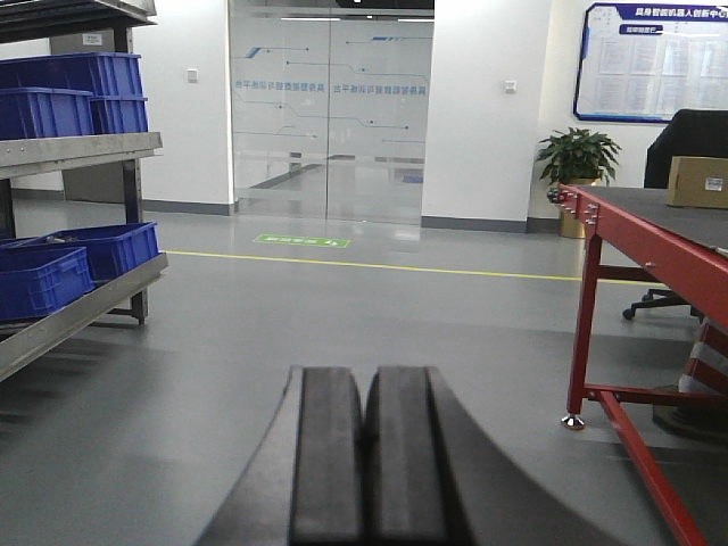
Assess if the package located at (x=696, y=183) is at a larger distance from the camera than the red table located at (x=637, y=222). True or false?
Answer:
true
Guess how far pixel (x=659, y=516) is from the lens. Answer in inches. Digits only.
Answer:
59.3
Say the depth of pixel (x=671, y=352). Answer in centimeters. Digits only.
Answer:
255.9
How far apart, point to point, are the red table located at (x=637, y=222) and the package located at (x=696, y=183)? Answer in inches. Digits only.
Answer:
16.0
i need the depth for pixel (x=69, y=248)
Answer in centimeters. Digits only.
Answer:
209.5
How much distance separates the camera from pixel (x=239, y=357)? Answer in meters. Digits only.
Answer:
2.343
